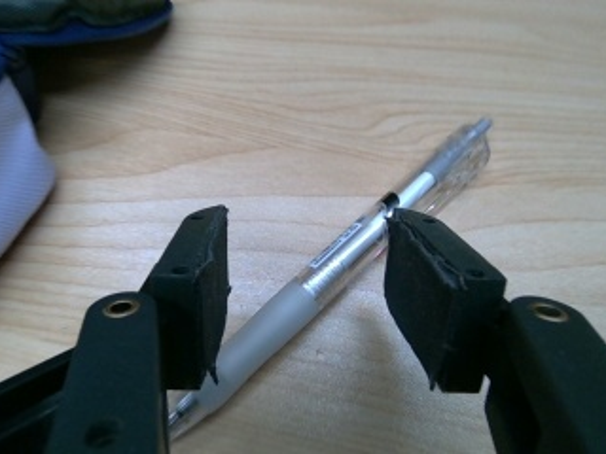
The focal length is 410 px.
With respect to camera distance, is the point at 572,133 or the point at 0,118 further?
the point at 572,133

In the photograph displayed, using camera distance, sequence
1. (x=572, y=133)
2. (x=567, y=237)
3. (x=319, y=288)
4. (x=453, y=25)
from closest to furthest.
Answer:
(x=319, y=288) → (x=567, y=237) → (x=572, y=133) → (x=453, y=25)

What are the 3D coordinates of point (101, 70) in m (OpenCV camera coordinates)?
(-0.090, -0.070, 0.177)

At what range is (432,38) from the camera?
0.192m

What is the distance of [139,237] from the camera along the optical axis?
131 mm

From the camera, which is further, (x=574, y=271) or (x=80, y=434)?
(x=574, y=271)

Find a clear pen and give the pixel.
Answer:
(347, 256)

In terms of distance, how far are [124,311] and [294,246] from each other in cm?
7.0

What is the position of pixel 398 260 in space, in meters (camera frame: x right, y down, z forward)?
(0.021, 0.007, 0.094)

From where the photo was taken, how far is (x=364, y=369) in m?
0.111

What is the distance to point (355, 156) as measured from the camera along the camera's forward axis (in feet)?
0.499

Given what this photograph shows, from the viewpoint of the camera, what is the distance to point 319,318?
118mm

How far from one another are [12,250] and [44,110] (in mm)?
68

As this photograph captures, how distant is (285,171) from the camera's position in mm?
147

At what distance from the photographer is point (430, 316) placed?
0.258 ft

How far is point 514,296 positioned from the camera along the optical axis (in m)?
0.124

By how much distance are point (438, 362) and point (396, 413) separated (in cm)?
3.7

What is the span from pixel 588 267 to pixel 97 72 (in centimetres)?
20.0
